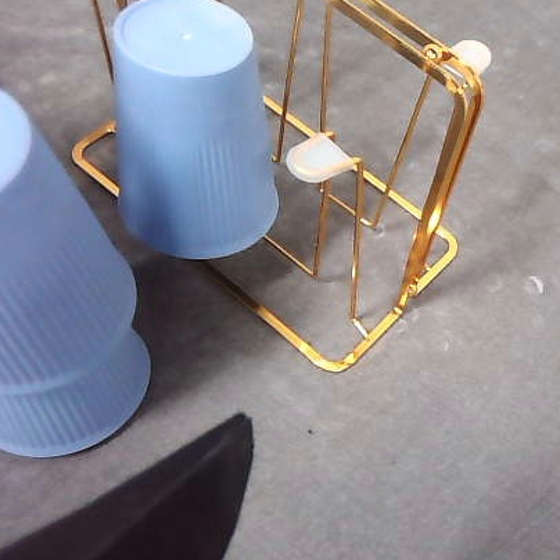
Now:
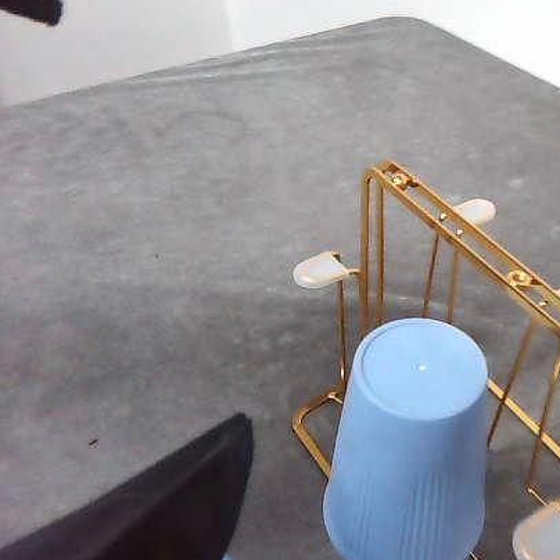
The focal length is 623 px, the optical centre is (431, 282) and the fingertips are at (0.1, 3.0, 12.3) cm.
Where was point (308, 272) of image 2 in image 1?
out of view
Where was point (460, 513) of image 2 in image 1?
[250, 186]
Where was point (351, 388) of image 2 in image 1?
[115, 57]
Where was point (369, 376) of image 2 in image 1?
[132, 43]
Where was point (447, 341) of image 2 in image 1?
[211, 14]
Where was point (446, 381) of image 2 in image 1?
[213, 46]
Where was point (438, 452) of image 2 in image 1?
[215, 113]
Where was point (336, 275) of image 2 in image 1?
out of view
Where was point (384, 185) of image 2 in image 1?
out of view
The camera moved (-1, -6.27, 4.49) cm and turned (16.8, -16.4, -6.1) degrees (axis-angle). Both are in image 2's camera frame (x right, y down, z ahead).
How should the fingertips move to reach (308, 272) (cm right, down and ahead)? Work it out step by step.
Same point in image 1: out of view, so can't triangulate
Depth by eye: about 30.5 cm
Right of the camera = (x - centre x) * depth / focal length = (308 - 431) * 30.5 / 623 = -6.0 cm
Down from the camera = (y - centre y) * depth / focal length = (272 - 282) * 30.5 / 623 = -0.5 cm
From the fingertips = (right, down, depth) - fingertips = (-6.0, -0.5, 30.5) - (0.1, 3.0, 12.3) = (-6.1, -3.5, 18.2) cm
Between the fingers? no
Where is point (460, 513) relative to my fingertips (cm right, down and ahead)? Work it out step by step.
Same point in image 1: (250, 186)
Lens distortion: small
With the camera's turn undone = (250, 186) rotated by (-16.8, 16.4, 6.1) degrees = (435, 362)
Disparity in y = 362 - 513 = -151 px
Pixels from centre = 362 - 282 = 80 px
Depth = (focal length * move down - pixels from centre * move ahead) / disparity = (623 * (-6.27) - 80 * 4.49) / (-151) = (-3906.21 - 359.2) / (-151) = -4265.41 / (-151) = 28.2 cm
Right of the camera = (x - centre x) * depth / focal length = (460 - 431) * 28.2 / 623 = 1.3 cm
Down from the camera = (y - centre y) * depth / focal length = (513 - 282) * 28.2 / 623 = 10.5 cm
From the fingertips = (right, down, depth) - fingertips = (1.3, 10.5, 28.2) - (0.1, 3.0, 12.3) = (1.2, 7.5, 15.9) cm
Between the fingers? no
